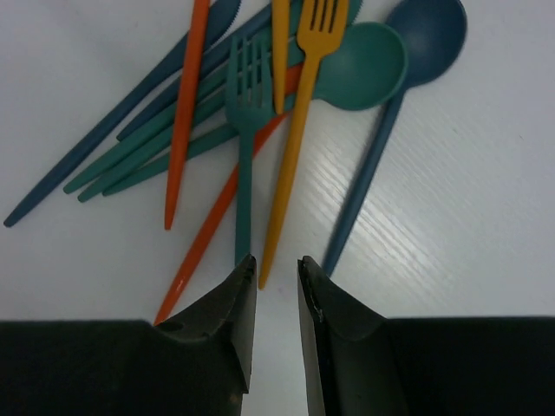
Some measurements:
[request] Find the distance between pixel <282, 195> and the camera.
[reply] 18.2 cm.
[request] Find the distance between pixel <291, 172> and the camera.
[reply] 17.9 cm.
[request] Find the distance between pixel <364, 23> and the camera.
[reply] 16.4 cm.
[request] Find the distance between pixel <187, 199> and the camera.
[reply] 19.1 cm.
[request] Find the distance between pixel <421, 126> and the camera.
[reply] 18.4 cm.
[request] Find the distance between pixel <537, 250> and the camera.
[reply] 19.6 cm.
